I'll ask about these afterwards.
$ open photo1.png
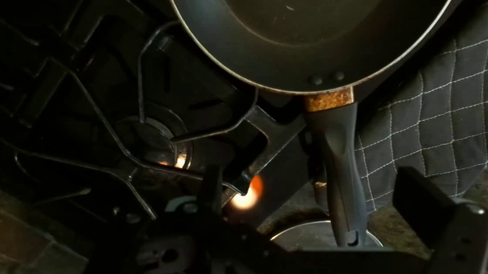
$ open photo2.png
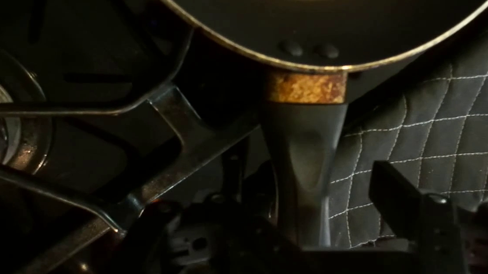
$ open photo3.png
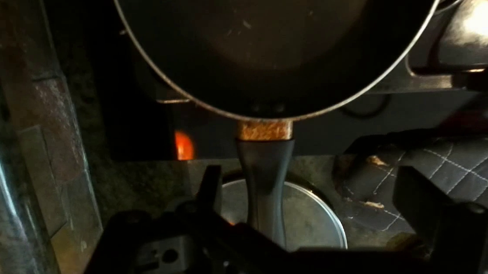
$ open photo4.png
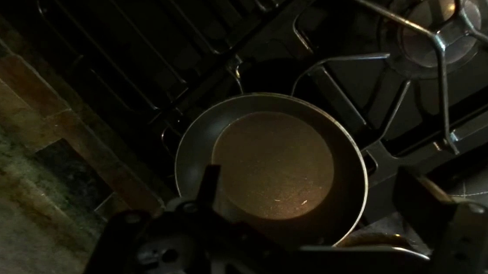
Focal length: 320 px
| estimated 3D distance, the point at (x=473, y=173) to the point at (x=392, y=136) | 0.094 m. |
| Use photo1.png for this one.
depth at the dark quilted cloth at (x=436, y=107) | 0.328 m. |
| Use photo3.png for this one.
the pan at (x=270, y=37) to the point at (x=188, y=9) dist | 0.064 m. |
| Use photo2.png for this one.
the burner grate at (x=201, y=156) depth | 0.209 m. |
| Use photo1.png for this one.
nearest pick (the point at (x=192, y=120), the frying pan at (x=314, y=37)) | The frying pan at (x=314, y=37). |
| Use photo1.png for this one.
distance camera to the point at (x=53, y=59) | 0.294 m. |
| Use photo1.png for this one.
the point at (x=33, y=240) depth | 0.403 m. |
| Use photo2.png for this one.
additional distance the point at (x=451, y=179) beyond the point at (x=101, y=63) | 0.076 m. |
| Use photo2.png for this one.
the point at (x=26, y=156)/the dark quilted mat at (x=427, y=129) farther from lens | The dark quilted mat at (x=427, y=129). |
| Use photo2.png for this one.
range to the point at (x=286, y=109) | 0.139 m. |
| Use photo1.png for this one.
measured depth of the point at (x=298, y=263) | 0.078 m. |
